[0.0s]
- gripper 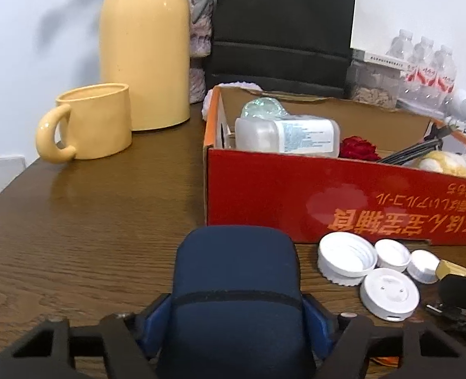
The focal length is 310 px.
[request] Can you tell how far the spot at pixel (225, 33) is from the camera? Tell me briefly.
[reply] Depth: 50.9 cm.
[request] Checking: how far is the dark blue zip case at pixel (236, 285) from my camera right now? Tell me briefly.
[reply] Approximately 11.9 cm.
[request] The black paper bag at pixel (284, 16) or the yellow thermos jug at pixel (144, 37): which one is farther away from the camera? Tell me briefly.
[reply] Looks like the black paper bag.
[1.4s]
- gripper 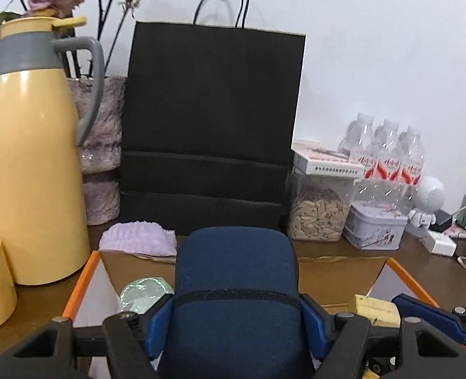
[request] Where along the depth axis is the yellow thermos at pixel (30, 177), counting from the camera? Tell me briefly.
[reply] Depth: 27.3 cm.
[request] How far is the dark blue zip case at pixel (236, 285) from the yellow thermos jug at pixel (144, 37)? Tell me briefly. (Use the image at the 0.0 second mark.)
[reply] Close to 36.3 cm.
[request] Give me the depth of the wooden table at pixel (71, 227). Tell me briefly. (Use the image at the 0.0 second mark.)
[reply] Estimated at 22.1 cm.
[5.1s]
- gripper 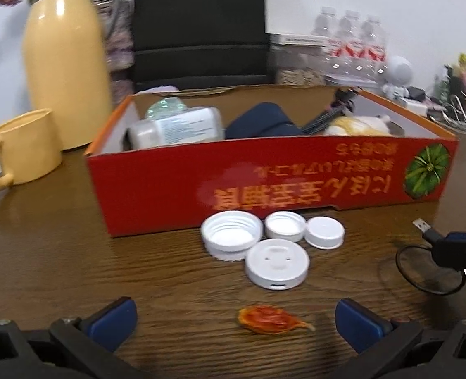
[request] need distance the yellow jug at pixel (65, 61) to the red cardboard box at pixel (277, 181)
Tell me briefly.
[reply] About 35.3 cm apart.
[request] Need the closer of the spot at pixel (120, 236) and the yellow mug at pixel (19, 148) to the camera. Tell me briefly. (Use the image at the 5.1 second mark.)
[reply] The spot at pixel (120, 236), I think.
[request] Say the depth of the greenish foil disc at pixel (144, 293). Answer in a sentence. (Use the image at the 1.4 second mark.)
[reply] Its depth is about 23.6 cm.
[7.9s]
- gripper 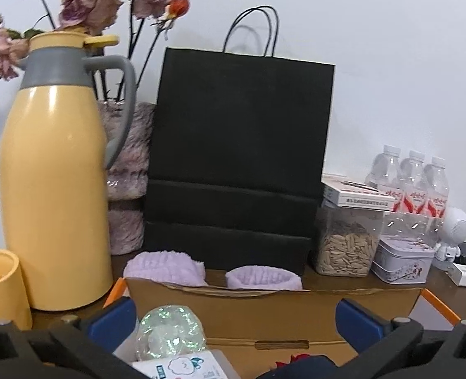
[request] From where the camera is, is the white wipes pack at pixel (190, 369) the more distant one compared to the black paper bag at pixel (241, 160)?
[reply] No.
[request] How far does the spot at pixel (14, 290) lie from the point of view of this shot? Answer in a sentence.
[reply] The depth is 22.4 cm.
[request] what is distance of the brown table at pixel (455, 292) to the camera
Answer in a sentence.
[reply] It's 41.7 cm away.
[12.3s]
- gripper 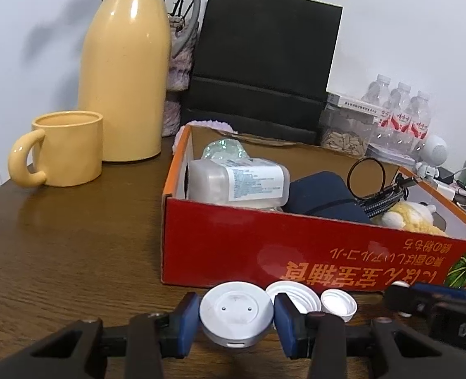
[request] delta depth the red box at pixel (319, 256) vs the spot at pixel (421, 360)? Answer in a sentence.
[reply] That's about 14.7 cm.
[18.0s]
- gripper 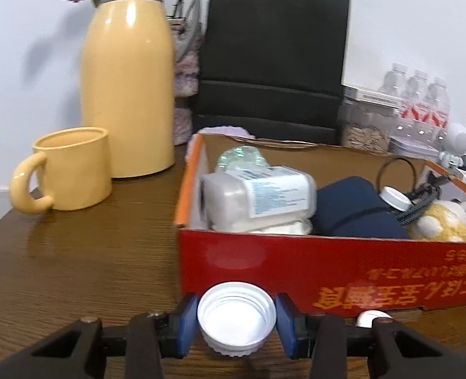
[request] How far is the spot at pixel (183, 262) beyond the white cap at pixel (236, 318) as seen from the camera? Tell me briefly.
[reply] Looks like 2.6 cm.
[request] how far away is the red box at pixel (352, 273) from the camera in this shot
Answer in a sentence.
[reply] It's about 17.0 cm away.
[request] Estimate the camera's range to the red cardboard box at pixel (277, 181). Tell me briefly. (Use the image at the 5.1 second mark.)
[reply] Roughly 22.3 cm from the viewpoint.
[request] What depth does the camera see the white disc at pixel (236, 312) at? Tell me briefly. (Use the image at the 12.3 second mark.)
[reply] Estimated at 13.8 cm.
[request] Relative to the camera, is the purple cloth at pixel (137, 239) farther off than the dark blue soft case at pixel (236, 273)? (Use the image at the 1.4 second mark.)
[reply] Yes.
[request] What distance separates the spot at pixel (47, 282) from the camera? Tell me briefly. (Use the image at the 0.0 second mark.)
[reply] Roughly 16.9 cm.
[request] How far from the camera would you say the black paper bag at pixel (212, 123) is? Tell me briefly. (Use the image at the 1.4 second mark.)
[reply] Roughly 43.2 cm from the viewpoint.
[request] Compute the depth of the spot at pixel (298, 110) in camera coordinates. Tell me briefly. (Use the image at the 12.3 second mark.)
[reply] Roughly 56.0 cm.
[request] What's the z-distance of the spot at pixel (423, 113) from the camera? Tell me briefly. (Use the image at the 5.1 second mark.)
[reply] Roughly 59.0 cm.
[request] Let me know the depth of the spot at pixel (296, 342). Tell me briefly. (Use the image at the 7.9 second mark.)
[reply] Roughly 28.6 cm from the viewpoint.
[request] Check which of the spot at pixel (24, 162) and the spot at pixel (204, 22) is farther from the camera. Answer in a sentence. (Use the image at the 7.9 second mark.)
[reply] It would be the spot at pixel (204, 22).
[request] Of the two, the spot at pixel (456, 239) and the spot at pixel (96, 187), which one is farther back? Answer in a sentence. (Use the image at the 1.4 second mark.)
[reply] The spot at pixel (456, 239) sits farther back.
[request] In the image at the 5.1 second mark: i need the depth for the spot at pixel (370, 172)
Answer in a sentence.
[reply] The camera is 23.3 cm from the spot at pixel (370, 172).
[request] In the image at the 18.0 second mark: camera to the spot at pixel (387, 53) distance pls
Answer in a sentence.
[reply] The spot at pixel (387, 53) sits about 57.8 cm away.
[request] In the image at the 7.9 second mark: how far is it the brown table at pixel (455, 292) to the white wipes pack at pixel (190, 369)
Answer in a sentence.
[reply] That's roughly 49.6 cm.
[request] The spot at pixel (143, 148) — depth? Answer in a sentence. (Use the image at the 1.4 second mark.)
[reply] I'd estimate 43.7 cm.
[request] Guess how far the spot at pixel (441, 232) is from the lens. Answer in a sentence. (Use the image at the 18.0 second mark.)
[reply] I'd estimate 22.5 cm.
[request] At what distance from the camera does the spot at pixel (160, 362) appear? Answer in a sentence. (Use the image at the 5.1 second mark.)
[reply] The spot at pixel (160, 362) sits about 13.5 cm away.
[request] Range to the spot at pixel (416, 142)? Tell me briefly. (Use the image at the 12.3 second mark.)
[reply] Roughly 64.6 cm from the viewpoint.
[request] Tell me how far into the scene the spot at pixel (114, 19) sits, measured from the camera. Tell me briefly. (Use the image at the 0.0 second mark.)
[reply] Estimated at 34.5 cm.
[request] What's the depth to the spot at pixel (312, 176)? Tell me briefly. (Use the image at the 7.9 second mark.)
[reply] Close to 43.0 cm.
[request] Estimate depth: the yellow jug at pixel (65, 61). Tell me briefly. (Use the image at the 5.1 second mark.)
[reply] 36.3 cm, roughly.
